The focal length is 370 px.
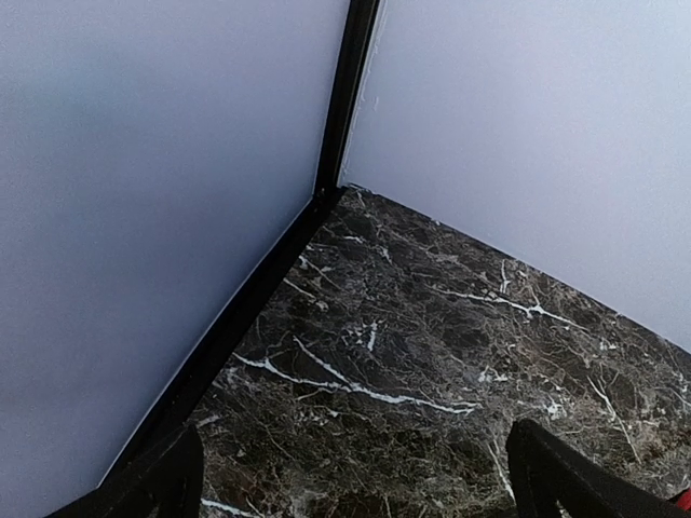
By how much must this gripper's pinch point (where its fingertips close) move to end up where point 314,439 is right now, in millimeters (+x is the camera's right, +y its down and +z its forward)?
(-28, 130, 251)

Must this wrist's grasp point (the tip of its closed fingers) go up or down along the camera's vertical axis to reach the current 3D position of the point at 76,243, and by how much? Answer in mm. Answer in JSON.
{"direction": "up", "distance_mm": 63}

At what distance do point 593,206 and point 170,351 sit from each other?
23.12 inches

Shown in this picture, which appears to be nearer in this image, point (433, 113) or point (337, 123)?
point (433, 113)

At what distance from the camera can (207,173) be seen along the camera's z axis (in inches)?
12.05

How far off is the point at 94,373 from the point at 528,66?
1.848ft

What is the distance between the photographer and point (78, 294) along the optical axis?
20.5 cm

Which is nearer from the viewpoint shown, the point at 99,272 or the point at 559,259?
the point at 99,272

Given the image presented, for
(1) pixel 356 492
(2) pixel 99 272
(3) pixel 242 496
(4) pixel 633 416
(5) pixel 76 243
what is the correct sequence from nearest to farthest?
(1) pixel 356 492 → (5) pixel 76 243 → (2) pixel 99 272 → (3) pixel 242 496 → (4) pixel 633 416

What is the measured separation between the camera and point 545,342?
468 mm

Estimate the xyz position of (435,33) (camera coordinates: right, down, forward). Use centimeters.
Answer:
(12.2, -28.5, 40.4)

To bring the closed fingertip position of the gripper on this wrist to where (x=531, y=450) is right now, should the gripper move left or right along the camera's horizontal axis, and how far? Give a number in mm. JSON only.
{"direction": "right", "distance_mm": 48}

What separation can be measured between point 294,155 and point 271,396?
29.8 cm

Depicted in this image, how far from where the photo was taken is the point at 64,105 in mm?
141

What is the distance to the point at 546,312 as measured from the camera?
50.4 cm

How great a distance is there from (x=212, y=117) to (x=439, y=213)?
409 millimetres

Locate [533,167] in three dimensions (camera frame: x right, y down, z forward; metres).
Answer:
(0.275, -0.126, 0.465)

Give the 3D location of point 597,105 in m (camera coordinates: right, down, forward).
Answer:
(0.330, -0.194, 0.366)

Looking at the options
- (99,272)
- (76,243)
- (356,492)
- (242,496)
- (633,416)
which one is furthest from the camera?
(633,416)

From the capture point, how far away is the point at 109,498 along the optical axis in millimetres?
55

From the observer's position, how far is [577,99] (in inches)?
14.80

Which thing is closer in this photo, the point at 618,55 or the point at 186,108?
the point at 186,108

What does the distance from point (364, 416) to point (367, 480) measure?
7.1cm

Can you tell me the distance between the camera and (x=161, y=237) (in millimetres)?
277

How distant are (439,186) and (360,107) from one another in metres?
0.17

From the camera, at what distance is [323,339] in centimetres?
42.1

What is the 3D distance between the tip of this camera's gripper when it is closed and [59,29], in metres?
0.21
